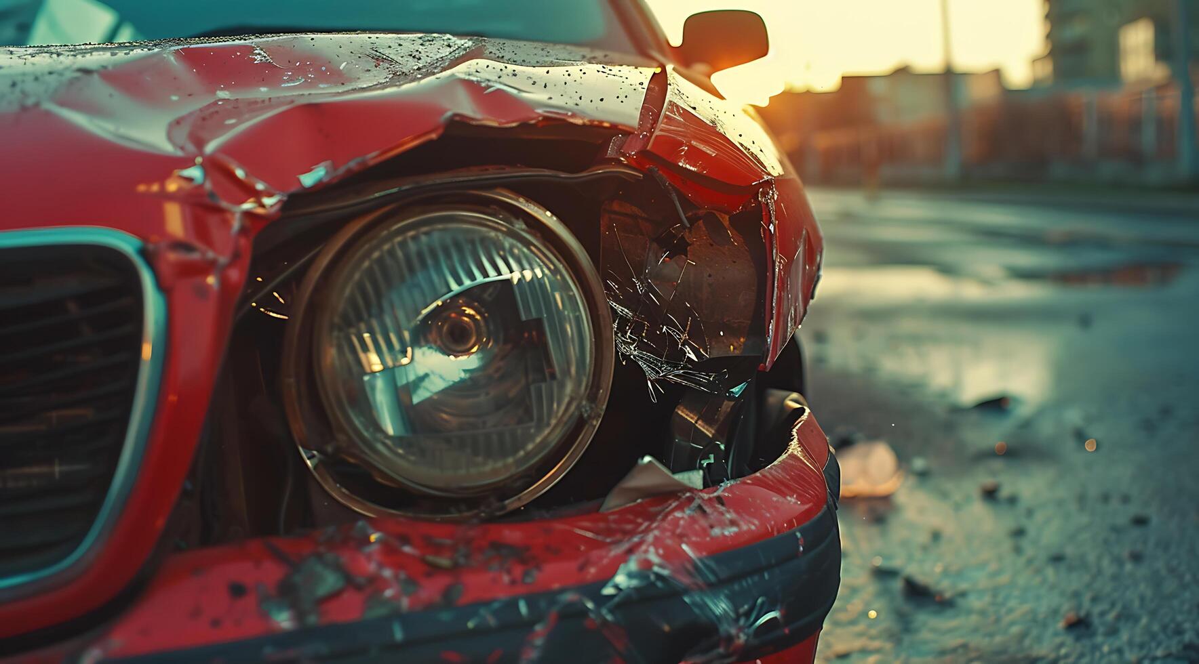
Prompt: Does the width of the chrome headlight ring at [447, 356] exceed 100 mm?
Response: yep

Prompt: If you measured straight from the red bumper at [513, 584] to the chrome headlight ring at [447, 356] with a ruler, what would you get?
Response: Looks like 146 mm.

